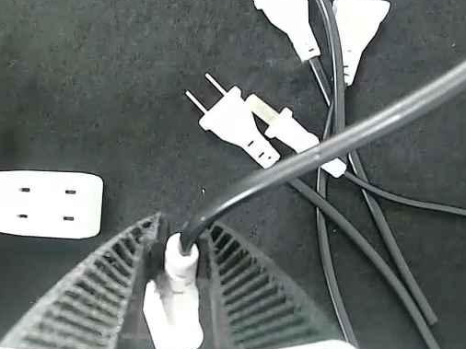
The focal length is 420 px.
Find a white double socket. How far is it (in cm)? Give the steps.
Pixel: (44, 204)
Edge pixels: (39, 236), (42, 171)
Size in pixels = √((42 - 39)² + (236 - 171)²) = 65 px
Real size ≈ 2.9 cm
Depth = focal length × real size / size in pixels = 420 × 2.9 / 65 = 18.7 cm
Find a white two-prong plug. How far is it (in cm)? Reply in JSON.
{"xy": [172, 320], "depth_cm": 13.1}
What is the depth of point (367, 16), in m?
0.189
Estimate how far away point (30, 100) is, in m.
0.212
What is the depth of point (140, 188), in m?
0.201
